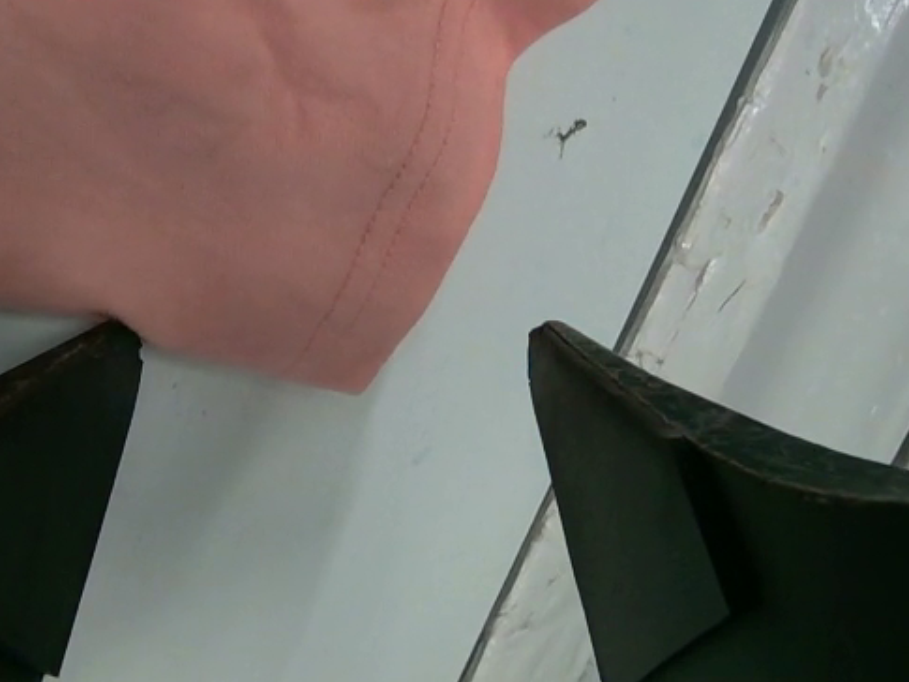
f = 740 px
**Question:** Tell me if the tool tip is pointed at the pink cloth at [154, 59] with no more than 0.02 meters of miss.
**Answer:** no

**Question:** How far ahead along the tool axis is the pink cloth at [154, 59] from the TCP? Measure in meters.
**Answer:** 0.03 meters

